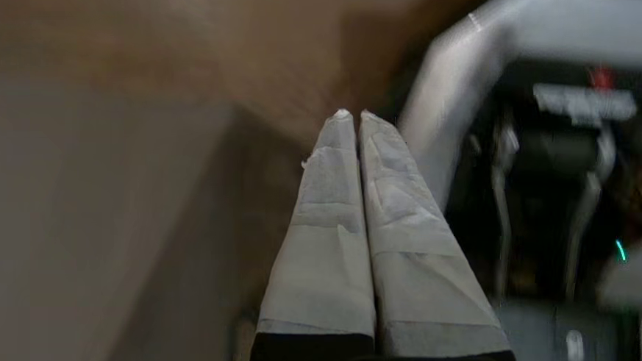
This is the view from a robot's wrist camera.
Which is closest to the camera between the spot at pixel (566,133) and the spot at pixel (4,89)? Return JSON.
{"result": "spot at pixel (566,133)"}
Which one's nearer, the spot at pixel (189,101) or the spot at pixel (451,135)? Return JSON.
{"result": "spot at pixel (451,135)"}
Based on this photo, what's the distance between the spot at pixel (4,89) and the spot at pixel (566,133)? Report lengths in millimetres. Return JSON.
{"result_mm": 984}
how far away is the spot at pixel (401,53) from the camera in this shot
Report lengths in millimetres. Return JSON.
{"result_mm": 857}
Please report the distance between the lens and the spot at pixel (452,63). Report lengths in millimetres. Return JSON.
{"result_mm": 620}
